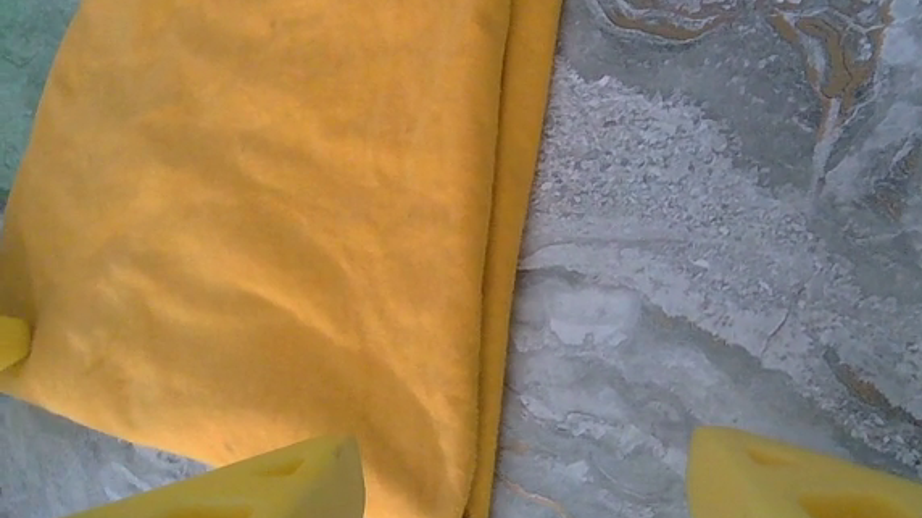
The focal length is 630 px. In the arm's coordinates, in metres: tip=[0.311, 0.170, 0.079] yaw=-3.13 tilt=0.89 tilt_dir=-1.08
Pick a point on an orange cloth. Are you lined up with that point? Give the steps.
Orange cloth: at (266, 210)
Spot straight below the gripper: (658, 448)
Offset right in the image ≈ -0.118 m
Offset up in the image ≈ 0.074 m
Image right, in the arm's axes = (cos(yaw), sin(yaw)) = (cos(-3.13), sin(-3.13)) = (-1.000, -0.012)
Image up, in the arm's axes = (-sin(yaw), cos(yaw)) = (0.012, -1.000)
Move = offset right * image right + offset up * image up = -0.118 * (-1.000, -0.012) + 0.074 * (0.012, -1.000) = (0.119, -0.073) m
New position = tip + move = (0.311, 0.170) + (0.119, -0.073) = (0.430, 0.097) m
Distance to move = sqrt(0.119^2 + (-0.073)^2) = 0.140 m
Lined up (within 0.02 m)? 0.140 >= 0.02, so no
